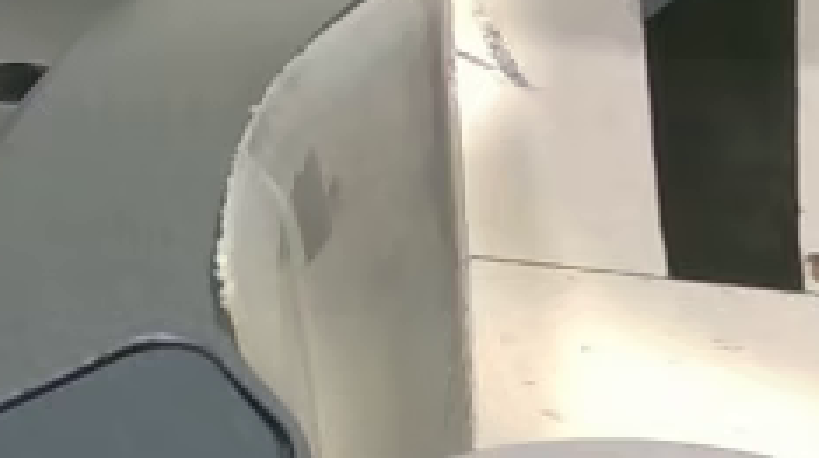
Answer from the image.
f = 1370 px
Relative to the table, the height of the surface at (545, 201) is 0 mm.
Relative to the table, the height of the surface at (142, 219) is 98 mm.
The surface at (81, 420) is 112 mm above the table.
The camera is 150 mm above the table.
